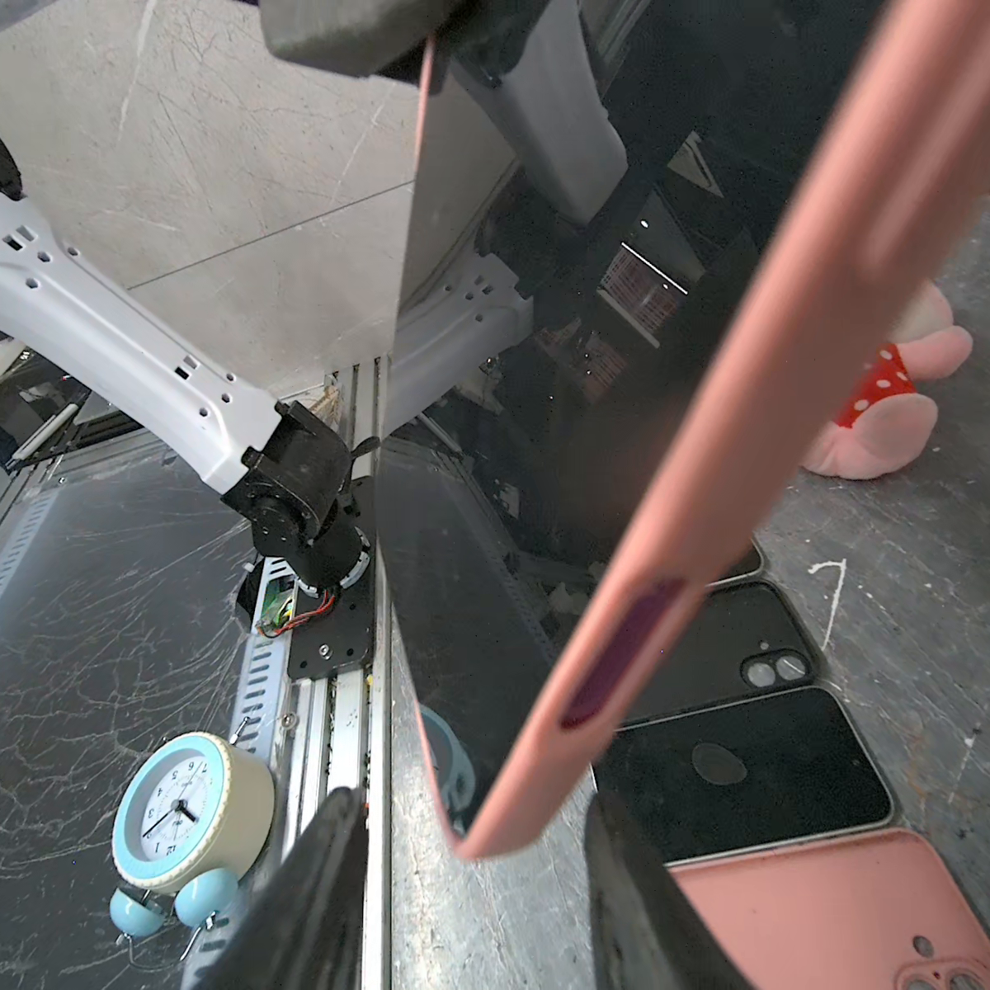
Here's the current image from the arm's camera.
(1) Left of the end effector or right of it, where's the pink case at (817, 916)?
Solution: Easy: right.
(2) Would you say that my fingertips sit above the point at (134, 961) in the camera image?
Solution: Yes.
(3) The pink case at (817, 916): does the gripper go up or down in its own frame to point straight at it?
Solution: In gripper coordinates, pointing straight at the pink case at (817, 916) requires the gripper to move down.
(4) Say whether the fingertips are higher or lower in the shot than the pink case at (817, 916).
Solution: The fingertips are higher in the shot.
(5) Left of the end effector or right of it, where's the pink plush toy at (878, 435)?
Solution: Easy: right.
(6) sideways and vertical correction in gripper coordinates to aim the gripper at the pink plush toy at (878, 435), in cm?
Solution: The gripper should go 26.7 cm right and 4.4 cm down.
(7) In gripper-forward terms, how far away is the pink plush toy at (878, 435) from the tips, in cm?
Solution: Still 28.9 cm.
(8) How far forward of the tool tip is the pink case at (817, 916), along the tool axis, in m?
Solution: It's 0.095 m.
